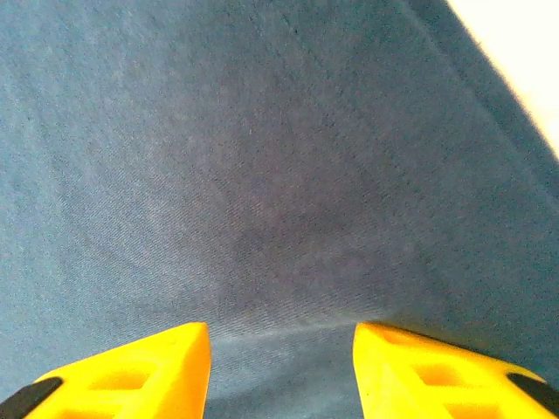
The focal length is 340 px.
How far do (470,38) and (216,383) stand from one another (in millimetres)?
128

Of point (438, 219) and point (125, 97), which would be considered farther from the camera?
point (125, 97)

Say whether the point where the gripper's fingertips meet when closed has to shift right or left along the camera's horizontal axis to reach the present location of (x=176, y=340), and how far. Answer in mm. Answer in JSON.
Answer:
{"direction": "left", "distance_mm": 24}

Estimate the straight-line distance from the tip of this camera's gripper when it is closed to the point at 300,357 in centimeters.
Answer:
1.6

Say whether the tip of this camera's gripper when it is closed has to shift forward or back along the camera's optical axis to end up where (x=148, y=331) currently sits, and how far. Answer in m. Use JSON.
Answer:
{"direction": "forward", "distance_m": 0.041}

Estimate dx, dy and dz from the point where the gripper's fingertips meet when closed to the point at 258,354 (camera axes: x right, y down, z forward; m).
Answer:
(-0.007, 0.012, 0.019)

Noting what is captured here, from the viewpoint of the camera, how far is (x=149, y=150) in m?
0.104

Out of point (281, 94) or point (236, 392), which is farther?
point (236, 392)

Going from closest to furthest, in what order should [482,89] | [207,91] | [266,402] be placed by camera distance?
[482,89], [207,91], [266,402]

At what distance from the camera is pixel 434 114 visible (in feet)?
0.226

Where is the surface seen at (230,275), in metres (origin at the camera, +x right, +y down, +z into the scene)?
(-0.014, 0.020, 0.106)

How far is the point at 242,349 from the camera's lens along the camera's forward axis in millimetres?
114

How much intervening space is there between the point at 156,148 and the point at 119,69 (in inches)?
0.99

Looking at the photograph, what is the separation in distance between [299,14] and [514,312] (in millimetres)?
79

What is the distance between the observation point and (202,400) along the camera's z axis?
85 mm

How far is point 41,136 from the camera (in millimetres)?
125

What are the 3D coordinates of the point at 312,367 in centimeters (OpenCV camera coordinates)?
(1.1, 4.7, 10.3)

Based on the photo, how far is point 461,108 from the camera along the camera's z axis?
0.067 metres

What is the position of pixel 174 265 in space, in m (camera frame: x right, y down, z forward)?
(-0.034, 0.019, 0.116)

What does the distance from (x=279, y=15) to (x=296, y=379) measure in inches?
4.00

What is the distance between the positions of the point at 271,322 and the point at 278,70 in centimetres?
7.2

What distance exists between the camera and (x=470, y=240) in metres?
0.073

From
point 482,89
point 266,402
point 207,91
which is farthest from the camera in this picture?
point 266,402

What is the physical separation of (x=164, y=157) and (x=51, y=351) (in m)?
0.138

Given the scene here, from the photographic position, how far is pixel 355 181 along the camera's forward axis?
0.263 ft

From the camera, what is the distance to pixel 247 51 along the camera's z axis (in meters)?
0.081

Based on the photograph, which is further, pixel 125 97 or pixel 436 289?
pixel 125 97
